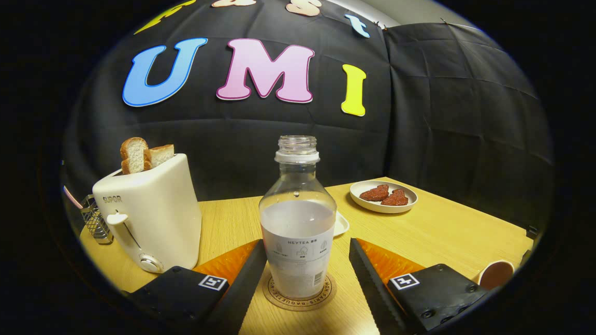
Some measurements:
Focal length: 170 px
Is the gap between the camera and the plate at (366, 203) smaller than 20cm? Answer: No.
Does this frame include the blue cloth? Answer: No.
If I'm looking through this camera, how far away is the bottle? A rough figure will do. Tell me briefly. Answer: About 11cm from the camera.
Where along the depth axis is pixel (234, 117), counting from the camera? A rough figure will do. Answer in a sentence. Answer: It's roughly 47cm from the lens.
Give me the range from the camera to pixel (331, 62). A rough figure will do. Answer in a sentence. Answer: The depth is 60cm.
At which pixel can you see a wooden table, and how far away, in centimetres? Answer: (441, 233), 23cm
